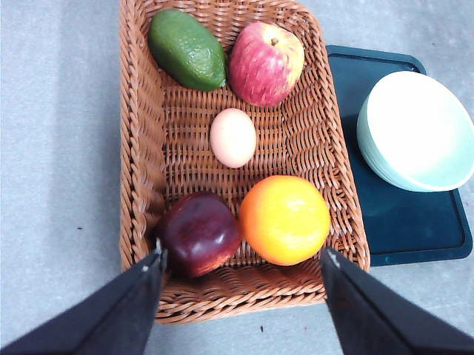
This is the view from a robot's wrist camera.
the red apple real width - 0.069 m
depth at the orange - 0.267 m
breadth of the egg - 0.043 m
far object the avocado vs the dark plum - the avocado
